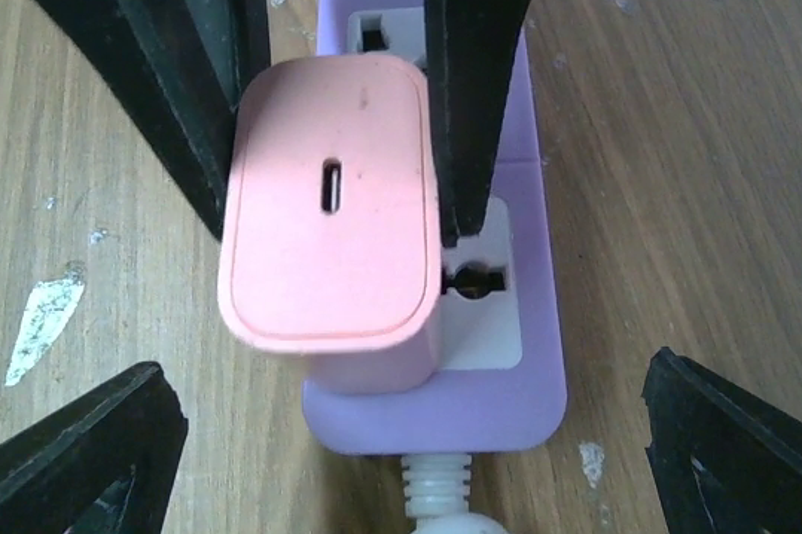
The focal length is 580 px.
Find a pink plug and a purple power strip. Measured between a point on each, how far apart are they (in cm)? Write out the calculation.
Pink plug: pixel (329, 262), depth ~ 7.1 cm
Purple power strip: pixel (464, 411), depth ~ 10.5 cm
Gap across the image ~ 3.7 cm
Depth gap = 10.5 - 7.1 = 3.4 cm
Total distance = sqrt(gap across the image**2 + depth gap**2) = sqrt(3.7**2 + 3.4**2) = 5.0 cm
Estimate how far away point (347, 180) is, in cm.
7.5
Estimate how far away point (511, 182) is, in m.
0.121
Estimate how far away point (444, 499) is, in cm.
10.9
